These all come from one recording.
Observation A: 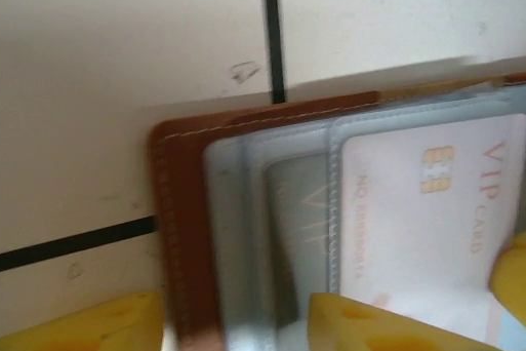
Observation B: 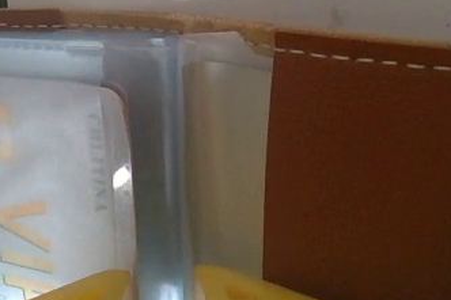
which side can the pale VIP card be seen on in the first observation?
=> right
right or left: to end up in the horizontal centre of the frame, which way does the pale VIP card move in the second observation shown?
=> right
